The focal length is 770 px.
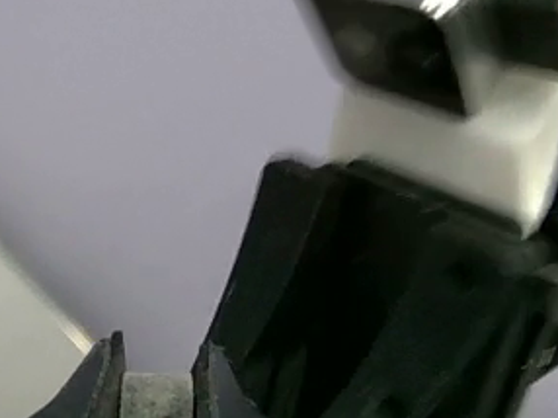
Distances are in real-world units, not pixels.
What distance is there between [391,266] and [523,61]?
5.7 centimetres

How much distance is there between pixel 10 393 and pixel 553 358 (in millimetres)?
531

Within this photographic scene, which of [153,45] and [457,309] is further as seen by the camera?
[153,45]

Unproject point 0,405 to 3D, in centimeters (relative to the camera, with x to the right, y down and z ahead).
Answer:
(-24.1, 17.0, 63.2)

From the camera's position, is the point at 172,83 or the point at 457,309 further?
the point at 172,83

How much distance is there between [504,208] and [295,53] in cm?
55.7

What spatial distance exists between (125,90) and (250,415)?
2.318 feet

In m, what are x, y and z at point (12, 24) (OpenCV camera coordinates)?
(-0.281, -0.194, 0.796)

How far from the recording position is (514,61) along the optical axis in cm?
18.9

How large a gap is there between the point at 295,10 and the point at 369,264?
1.832 feet

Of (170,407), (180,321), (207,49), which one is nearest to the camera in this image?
(170,407)

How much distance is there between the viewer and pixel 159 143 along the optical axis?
2.554 feet

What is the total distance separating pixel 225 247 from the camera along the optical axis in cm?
78.2

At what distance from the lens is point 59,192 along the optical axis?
81.7cm

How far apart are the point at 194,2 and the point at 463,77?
1.968 ft

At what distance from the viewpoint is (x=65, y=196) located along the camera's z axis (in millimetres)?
815

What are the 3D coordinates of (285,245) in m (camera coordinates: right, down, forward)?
(0.001, 0.010, 0.197)

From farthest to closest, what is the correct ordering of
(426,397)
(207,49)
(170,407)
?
(207,49), (426,397), (170,407)

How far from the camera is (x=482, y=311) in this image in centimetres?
17.0

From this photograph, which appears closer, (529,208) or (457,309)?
(457,309)

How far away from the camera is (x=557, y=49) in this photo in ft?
0.60

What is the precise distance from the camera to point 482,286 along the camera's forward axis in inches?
6.75

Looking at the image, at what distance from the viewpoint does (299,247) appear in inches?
7.66
